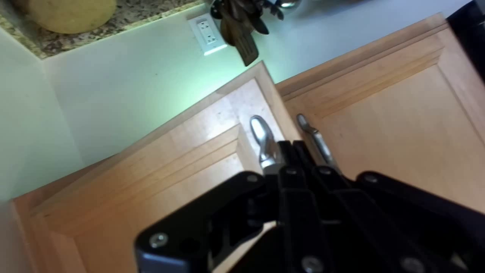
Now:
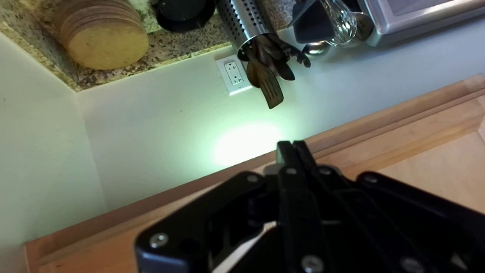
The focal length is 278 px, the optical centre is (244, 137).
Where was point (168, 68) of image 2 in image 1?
[138, 30]
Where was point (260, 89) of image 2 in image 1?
[234, 47]
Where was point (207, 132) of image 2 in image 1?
[185, 93]
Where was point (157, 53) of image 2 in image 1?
[125, 14]
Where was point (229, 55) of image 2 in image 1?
[201, 14]
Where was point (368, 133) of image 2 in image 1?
[342, 70]
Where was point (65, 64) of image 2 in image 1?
[26, 28]
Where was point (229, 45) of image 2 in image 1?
[201, 4]
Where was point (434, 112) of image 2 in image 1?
[400, 48]
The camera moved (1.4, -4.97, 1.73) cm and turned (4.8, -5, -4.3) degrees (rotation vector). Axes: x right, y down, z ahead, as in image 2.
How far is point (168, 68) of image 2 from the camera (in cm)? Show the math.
Match in image 1: (138, 30)
Lens distortion: small
With the camera's turn undone = (138, 30) rotated by (-4.8, 5, 4.3) degrees = (174, 52)
Parallax in y = 52 - 68 = -16 px
Pixels from centre = 52 - 137 = -85 px
Depth = (focal length × move down - pixels from centre × move ahead) / parallax = (278 × (-4.97) - (-85) × 1.73) / (-16) = (-1381.66 - (-147.05)) / (-16) = -1234.61 / (-16) = 77.2 cm
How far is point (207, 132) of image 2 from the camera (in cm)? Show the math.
Match in image 1: (185, 93)
Lens distortion: small
With the camera's turn undone = (185, 93) rotated by (-4.8, 5, 4.3) degrees = (213, 114)
Parallax in y = 114 - 132 = -18 px
Pixels from centre = 114 - 137 = -23 px
Depth = (focal length × move down - pixels from centre × move ahead) / parallax = (278 × (-4.97) - (-23) × 1.73) / (-18) = (-1381.66 - (-39.79)) / (-18) = -1341.87 / (-18) = 74.5 cm
